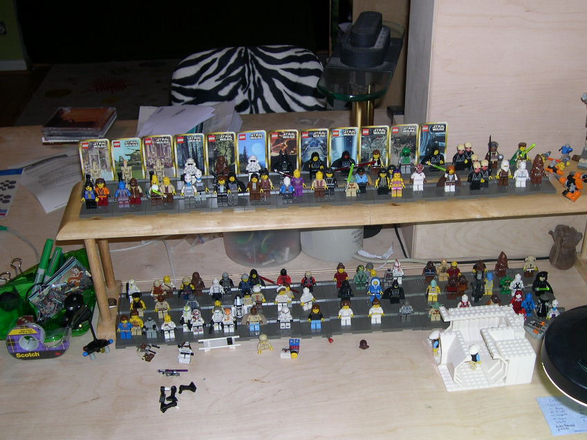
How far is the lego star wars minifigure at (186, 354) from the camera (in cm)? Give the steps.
Edge pixels: (185, 341), (185, 364)
Actual size ≈ 3.5 cm
Apparent size = 364 − 341 = 23 px
Focal length ≈ 780 px
Distance = focal length × actual size ÷ apparent size = 780 × 3.5 ÷ 23 = 118.7 cm
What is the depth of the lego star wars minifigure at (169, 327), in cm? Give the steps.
Edge pixels: (164, 315), (173, 340)
Actual size ≈ 4.1 cm
Apparent size = √((173 − 164)² + (340 − 315)²) = 27 px
Distance = focal length × actual size ÷ apparent size = 780 × 4.1 ÷ 27 = 118.4 cm
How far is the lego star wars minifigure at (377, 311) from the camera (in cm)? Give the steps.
Edge pixels: (376, 298), (376, 325)
Actual size ≈ 4.5 cm
Apparent size = 325 − 298 = 27 px
Distance = focal length × actual size ÷ apparent size = 780 × 4.5 ÷ 27 = 130.0 cm
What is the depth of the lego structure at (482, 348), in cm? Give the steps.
Edge pixels: (432, 351), (535, 351)
Actual size ≈ 15.6 cm
Apparent size = 535 − 432 = 103 px
Distance = focal length × actual size ÷ apparent size = 780 × 15.6 ÷ 103 = 118.1 cm
